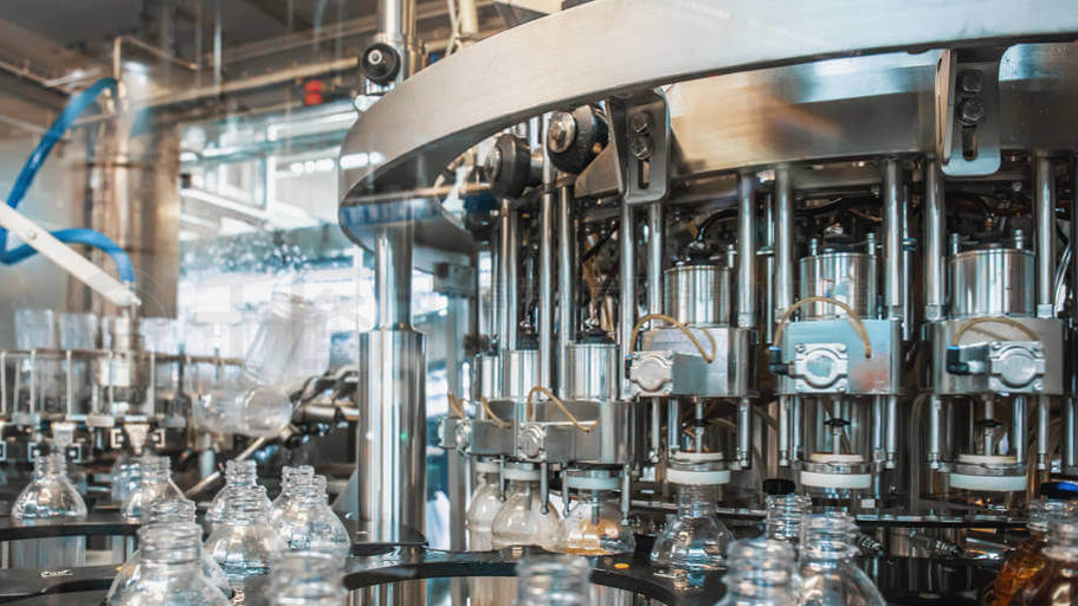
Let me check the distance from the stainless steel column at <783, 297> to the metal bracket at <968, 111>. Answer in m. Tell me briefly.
Around 0.25 metres, point to point.
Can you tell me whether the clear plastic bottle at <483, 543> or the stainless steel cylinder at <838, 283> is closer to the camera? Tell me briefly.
The stainless steel cylinder.
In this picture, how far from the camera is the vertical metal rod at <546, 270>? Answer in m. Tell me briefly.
1.55 metres.
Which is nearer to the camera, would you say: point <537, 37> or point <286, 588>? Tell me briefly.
Should be point <286, 588>.
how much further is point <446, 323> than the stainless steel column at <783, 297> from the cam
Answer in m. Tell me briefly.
Point <446, 323> sits 0.83 metres further back.
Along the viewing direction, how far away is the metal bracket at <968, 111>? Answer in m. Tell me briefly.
1.21 metres from the camera.
